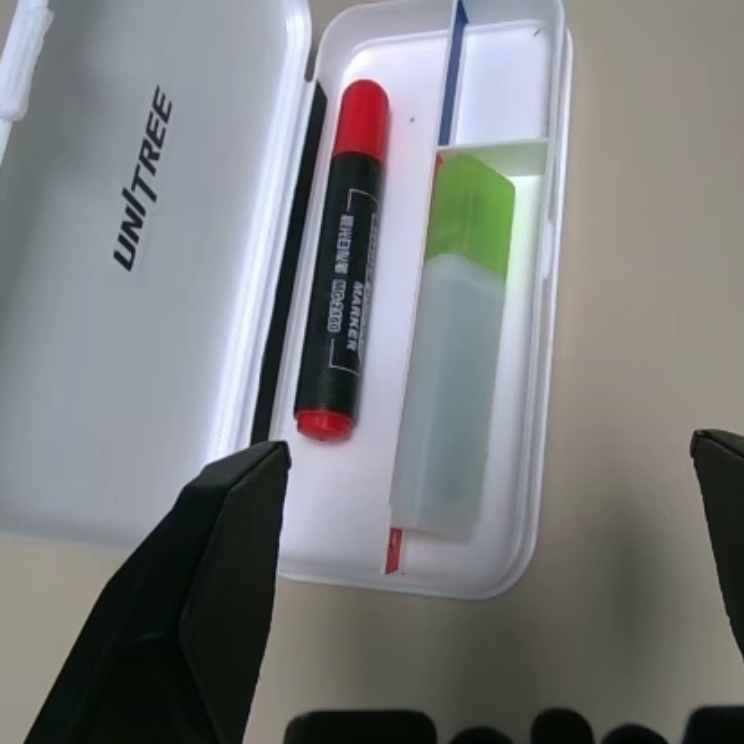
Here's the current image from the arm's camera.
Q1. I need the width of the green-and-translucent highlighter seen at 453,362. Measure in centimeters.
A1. Approximately 3 centimeters

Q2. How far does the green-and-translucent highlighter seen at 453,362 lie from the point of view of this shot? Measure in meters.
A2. Approximately 0.20 meters

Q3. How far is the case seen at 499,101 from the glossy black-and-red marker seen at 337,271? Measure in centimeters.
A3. Approximately 8 centimeters

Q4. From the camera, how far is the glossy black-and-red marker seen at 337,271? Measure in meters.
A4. Approximately 0.22 meters

